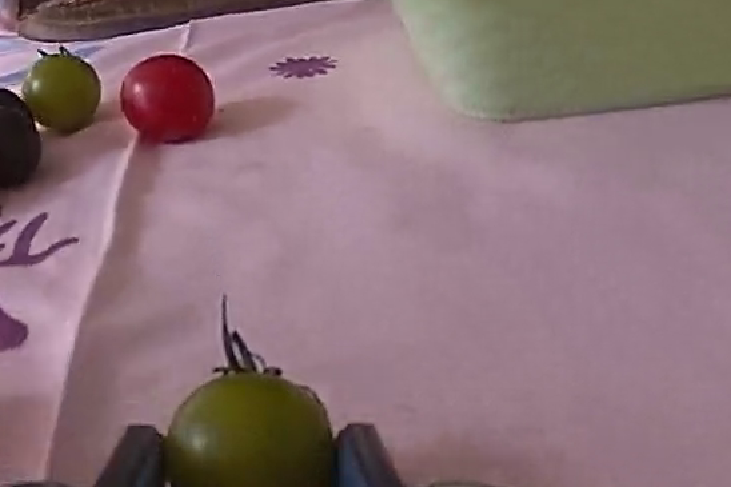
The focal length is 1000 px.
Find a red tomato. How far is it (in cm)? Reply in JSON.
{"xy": [167, 95], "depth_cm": 32.0}
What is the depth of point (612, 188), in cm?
25.1
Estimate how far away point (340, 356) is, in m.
0.21
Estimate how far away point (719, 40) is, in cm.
27.3
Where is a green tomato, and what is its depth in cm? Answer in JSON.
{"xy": [248, 451], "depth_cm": 13.4}
